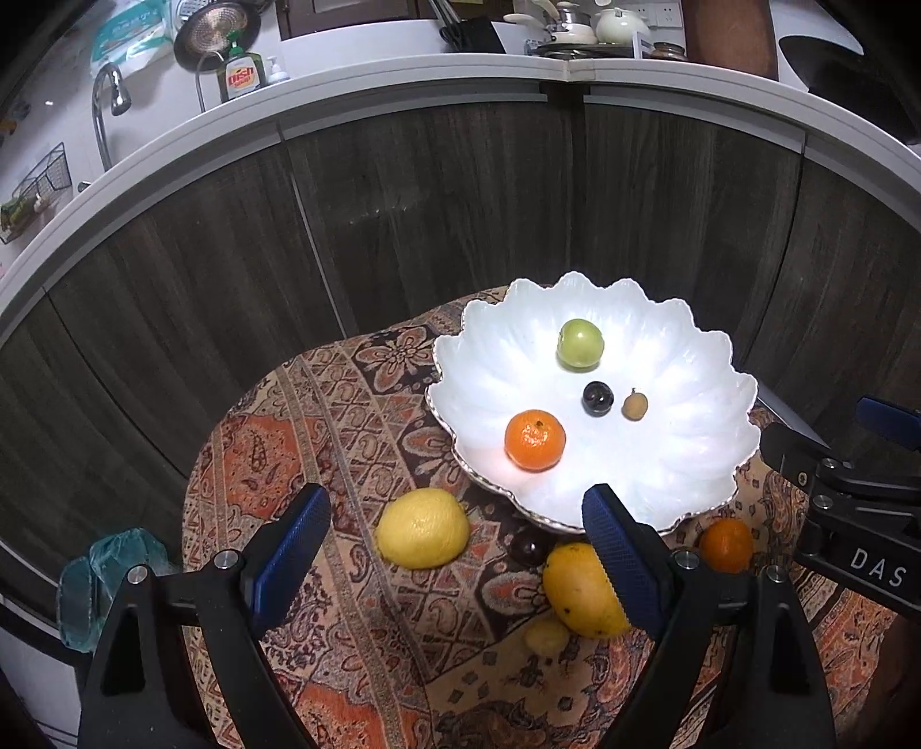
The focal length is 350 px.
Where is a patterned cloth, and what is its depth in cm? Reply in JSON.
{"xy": [381, 654], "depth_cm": 18.6}
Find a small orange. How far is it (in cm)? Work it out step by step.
Position in the image: (535, 438)
Edge pixels: (504, 440), (565, 440)
Apparent size = 565 - 504 = 61 px
True size ~ 4.7 cm
Distance = focal length * true size / apparent size = 350 * 4.7 / 61 = 27.0 cm
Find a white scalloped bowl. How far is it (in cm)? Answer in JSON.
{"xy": [669, 464], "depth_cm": 25.5}
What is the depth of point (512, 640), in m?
0.188
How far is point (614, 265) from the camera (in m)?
0.536
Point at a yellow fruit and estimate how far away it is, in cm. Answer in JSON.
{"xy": [423, 529], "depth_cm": 20.8}
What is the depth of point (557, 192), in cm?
53.4
